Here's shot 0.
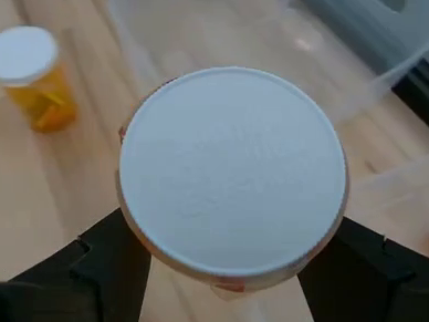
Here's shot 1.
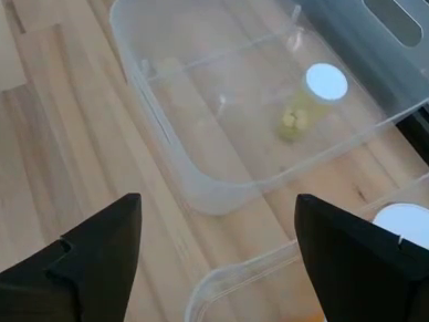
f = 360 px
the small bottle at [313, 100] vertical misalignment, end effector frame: Up: 0.4 cm
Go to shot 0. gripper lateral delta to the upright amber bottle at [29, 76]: Left: 10.8 cm
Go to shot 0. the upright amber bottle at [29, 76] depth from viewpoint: 21.5 cm
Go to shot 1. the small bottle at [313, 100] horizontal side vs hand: Right
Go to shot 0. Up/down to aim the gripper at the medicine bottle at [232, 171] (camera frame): Up
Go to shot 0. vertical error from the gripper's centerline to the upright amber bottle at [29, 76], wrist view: Up: 2.0 cm
